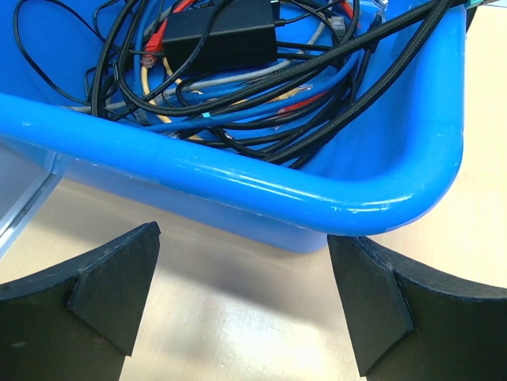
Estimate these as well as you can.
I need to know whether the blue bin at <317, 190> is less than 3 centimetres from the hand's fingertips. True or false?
False.
